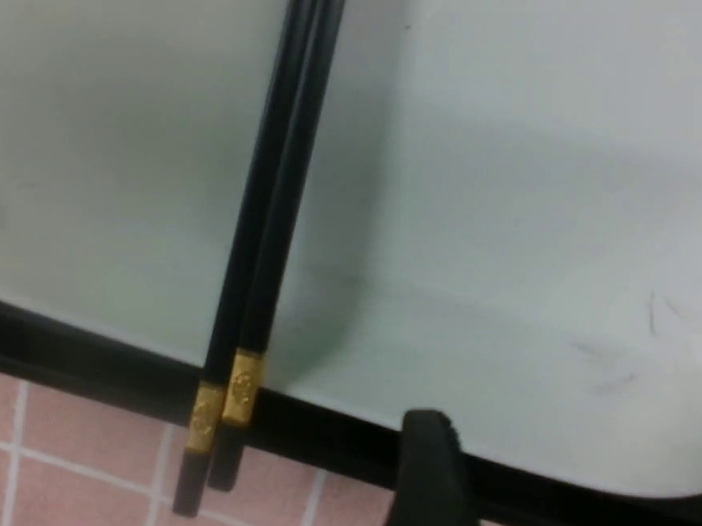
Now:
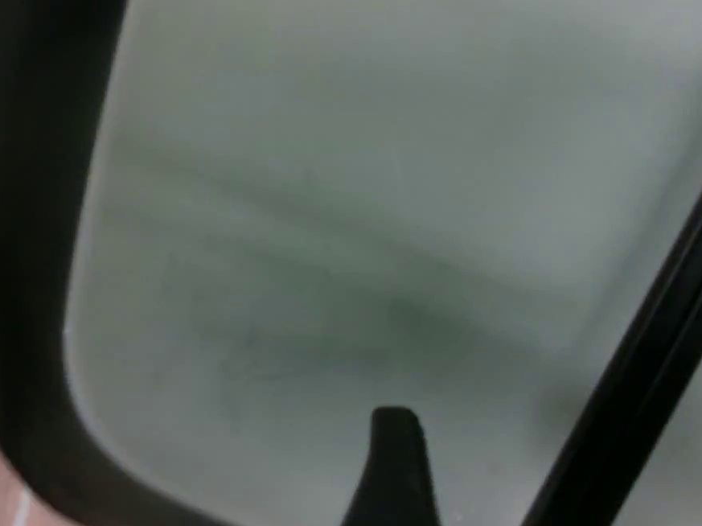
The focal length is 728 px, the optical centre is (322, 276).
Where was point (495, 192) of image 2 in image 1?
[167, 2]
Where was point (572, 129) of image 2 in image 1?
out of view
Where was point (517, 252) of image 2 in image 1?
[194, 51]
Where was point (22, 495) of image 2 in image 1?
out of view
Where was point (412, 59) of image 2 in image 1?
out of view
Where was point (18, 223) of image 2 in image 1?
out of view
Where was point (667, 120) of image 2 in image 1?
out of view
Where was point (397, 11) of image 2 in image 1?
out of view
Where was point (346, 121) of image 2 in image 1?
out of view
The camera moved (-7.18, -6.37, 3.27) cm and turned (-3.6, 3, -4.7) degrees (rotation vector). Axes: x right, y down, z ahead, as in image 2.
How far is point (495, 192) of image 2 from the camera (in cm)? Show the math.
In image 1: (167, 2)
Lens distortion: small
Corrected for the turn = (167, 2) rotated by (3.6, -3, 4.7) degrees = (148, -69)
Shift in x = 148 - 495 = -347 px
Pixels from centre = 148 - 322 = -174 px
Depth = (focal length · move right - pixels from centre · move ahead) / shift = (728 · (-7.18) - (-174) · 3.27) / (-347) = (-5227.04 - (-568.98)) / (-347) = -4658.06 / (-347) = 13.4 cm
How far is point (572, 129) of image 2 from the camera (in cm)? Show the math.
In image 1: out of view, so can't triangulate
Estimated depth ≈ 12.9 cm
